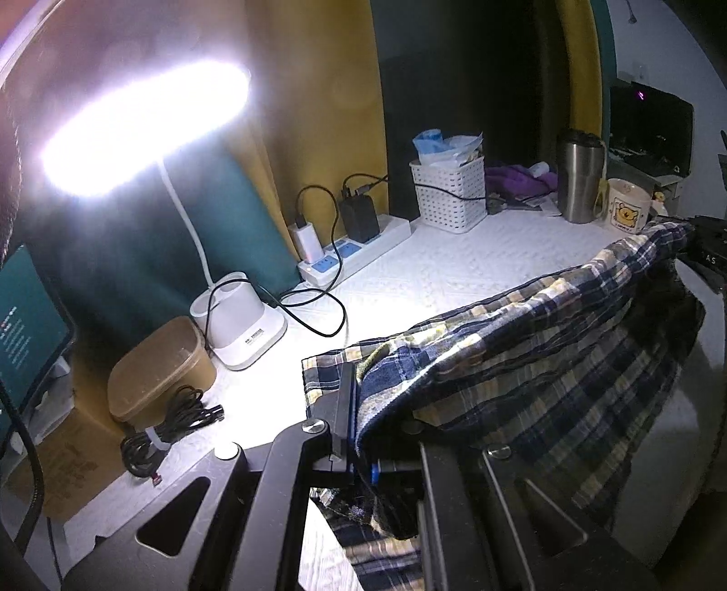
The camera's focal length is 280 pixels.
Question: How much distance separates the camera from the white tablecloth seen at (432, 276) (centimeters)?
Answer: 37.4 cm

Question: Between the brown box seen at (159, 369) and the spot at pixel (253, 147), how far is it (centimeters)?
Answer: 27.6 cm

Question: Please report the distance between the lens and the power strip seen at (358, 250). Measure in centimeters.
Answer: 41.7 cm

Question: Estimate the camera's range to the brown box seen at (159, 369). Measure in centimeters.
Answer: 26.3 cm

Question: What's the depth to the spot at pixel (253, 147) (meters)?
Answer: 0.250 m

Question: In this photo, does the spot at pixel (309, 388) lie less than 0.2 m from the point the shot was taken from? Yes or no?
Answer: No

